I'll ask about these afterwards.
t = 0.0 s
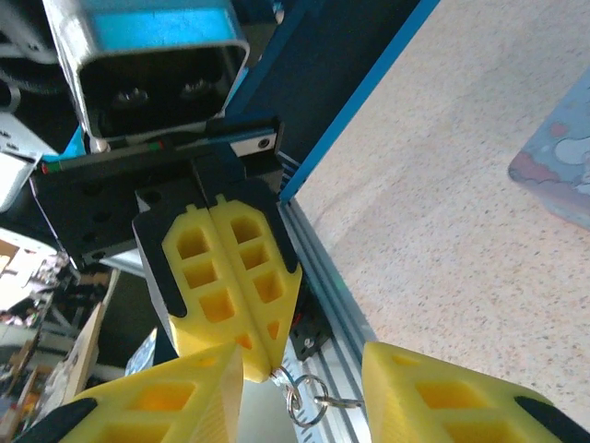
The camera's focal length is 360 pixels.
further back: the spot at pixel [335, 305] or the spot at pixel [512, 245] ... the spot at pixel [335, 305]
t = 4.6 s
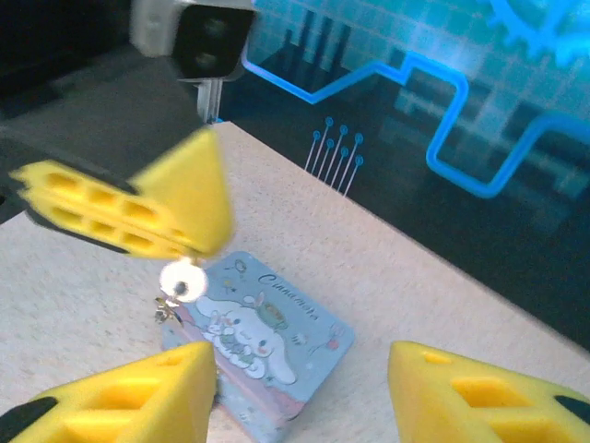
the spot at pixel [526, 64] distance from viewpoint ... 49.8 cm
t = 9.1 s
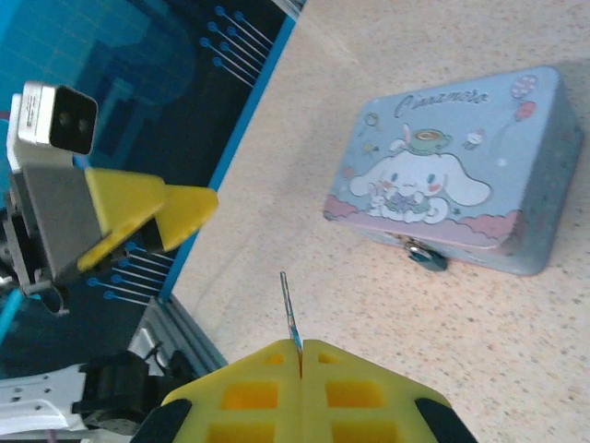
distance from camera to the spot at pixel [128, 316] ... 76.8 cm
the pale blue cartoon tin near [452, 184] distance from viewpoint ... 25.5 cm
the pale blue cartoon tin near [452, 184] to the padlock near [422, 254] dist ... 6.9 cm
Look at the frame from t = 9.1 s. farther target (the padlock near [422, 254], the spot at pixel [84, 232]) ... the padlock near [422, 254]
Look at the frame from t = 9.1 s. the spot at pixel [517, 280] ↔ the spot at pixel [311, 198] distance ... 28.1 cm
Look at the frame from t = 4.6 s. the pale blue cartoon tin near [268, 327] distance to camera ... 36.7 cm
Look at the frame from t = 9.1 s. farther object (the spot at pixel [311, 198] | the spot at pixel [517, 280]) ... the spot at pixel [311, 198]
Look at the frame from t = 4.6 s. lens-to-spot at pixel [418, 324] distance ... 52.6 cm
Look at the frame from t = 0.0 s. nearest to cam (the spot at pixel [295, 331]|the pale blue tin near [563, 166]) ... the pale blue tin near [563, 166]
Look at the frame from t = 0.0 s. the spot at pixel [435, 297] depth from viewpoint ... 39.8 cm
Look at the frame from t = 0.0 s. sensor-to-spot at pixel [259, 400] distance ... 56.9 cm
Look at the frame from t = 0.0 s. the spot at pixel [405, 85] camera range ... 61.2 cm
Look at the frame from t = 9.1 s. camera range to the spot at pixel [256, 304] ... 50.0 cm
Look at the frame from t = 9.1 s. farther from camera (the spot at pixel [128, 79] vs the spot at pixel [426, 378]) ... the spot at pixel [128, 79]
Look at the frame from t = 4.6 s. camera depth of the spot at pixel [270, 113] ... 81.9 cm
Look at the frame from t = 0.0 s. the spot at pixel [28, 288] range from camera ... 426.7 cm
